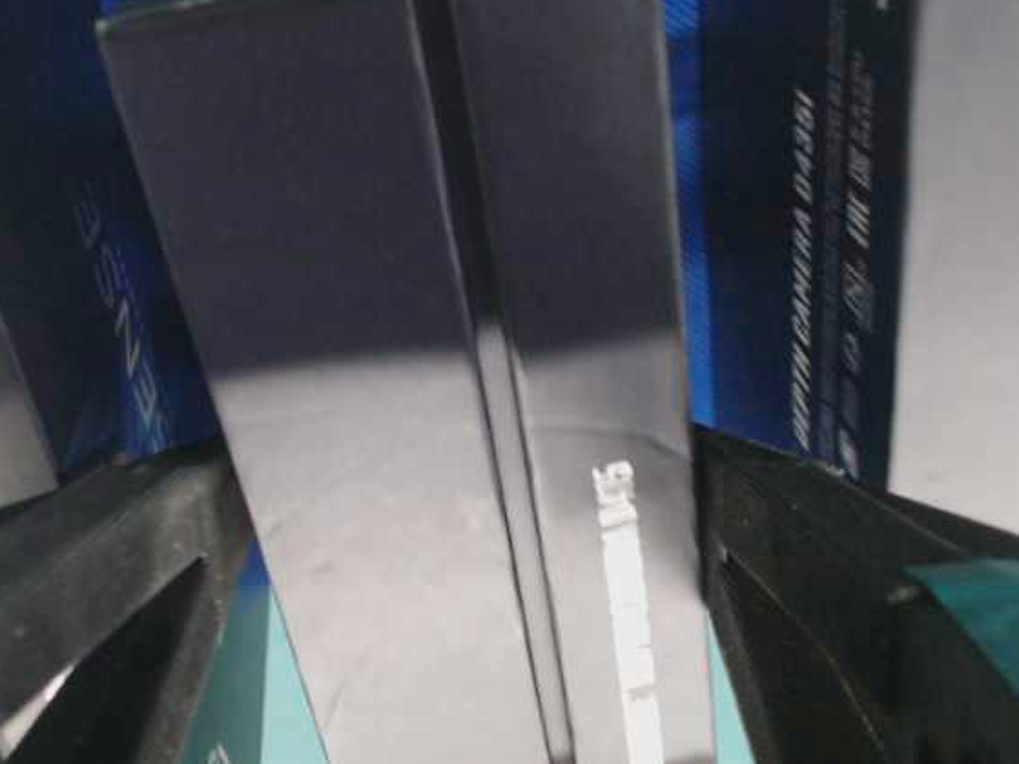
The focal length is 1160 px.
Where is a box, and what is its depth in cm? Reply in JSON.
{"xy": [288, 159], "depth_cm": 11.7}
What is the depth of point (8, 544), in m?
0.111
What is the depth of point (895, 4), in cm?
12.2
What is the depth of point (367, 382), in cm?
13.1
